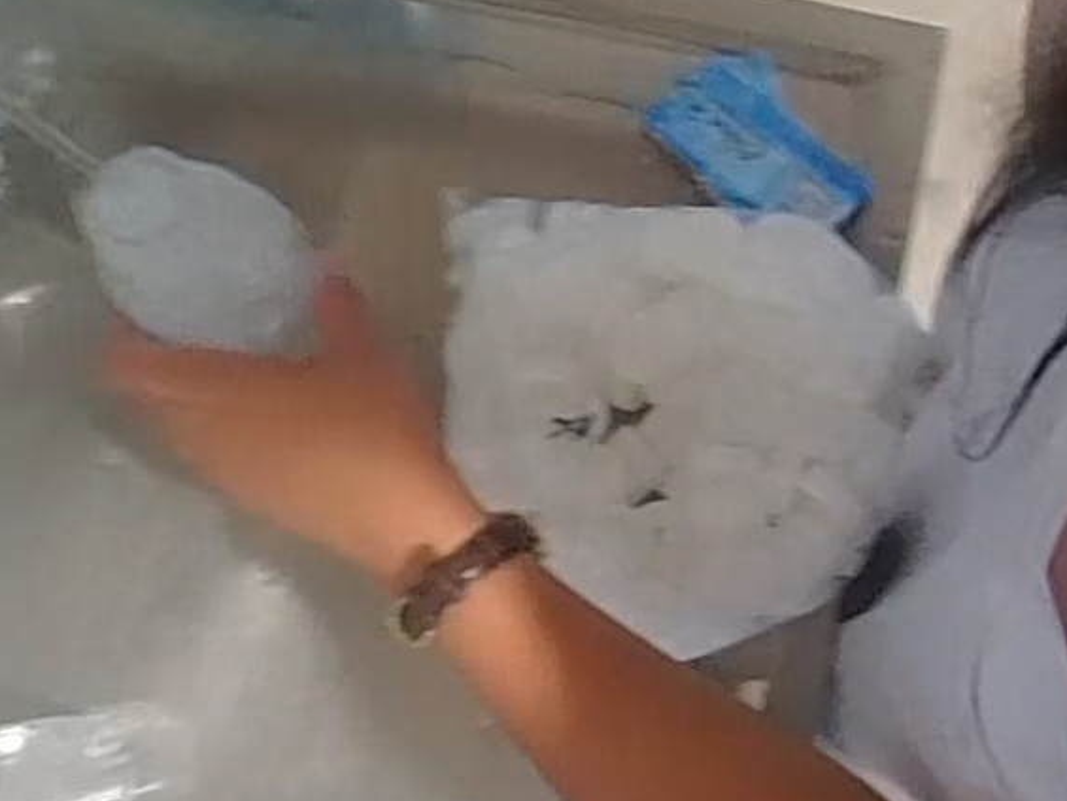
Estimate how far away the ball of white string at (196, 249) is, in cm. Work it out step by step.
Edges: (89, 252), (317, 254)
Actual span ≈ 7.5 cm
Span in pixels = √((317 − 89)² + (254 − 252)²) = 228 px
Focal length ≈ 1170 px
Distance = focal length × actual span / span in pixels = 1170 × 7.5 / 228 = 38.5 cm
